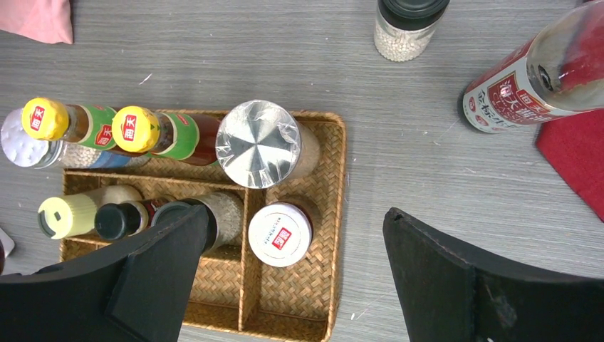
(1) Under 8 cm from my fingertips to the white-lidded jar at pixel (280, 233)?
Solution: No
(2) How far are the tips of the gripper jaws from the tray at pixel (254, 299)?
Solution: 28.1 cm
